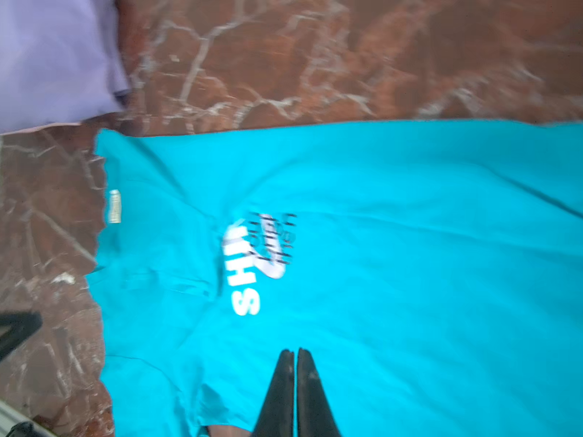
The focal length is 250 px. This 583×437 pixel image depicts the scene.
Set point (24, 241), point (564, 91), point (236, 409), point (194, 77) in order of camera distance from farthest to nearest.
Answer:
point (24, 241) > point (194, 77) > point (236, 409) > point (564, 91)

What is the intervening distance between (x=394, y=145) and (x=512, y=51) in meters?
0.115

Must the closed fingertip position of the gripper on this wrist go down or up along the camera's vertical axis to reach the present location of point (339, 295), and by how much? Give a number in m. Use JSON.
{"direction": "down", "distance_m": 0.022}

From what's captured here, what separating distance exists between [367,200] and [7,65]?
458 millimetres

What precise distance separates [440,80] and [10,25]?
500 mm

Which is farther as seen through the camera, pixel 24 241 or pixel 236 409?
pixel 24 241

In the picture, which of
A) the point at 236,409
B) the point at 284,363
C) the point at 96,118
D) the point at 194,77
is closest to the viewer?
the point at 284,363

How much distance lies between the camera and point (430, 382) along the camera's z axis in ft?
0.725

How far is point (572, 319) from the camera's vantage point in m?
0.190

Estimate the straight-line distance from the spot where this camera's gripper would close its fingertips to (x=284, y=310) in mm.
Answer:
178

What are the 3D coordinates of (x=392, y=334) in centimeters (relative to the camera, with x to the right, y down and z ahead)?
(9.6, 10.3, 23.2)

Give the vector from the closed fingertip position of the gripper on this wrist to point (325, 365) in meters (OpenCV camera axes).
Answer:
(0.036, 0.090, 0.157)

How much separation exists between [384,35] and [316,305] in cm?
26.3

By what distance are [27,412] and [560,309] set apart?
735mm

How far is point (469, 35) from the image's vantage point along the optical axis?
8.62 inches

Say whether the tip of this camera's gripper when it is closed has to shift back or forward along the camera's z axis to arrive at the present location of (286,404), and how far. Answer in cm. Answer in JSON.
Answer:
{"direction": "back", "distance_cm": 2.8}

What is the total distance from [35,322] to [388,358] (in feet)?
1.136

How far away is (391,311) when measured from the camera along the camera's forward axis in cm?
23.3

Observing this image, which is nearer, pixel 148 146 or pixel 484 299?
pixel 484 299

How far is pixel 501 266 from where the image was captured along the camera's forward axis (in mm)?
206

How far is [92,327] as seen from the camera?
1.205 ft

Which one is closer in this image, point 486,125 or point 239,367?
point 486,125

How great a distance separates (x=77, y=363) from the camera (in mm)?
376

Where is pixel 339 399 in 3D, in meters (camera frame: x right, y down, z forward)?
(0.048, 0.170, 0.246)

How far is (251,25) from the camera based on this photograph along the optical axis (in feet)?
0.955

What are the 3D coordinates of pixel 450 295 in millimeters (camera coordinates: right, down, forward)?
(141, 64, 217)

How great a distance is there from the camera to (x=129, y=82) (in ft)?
1.156
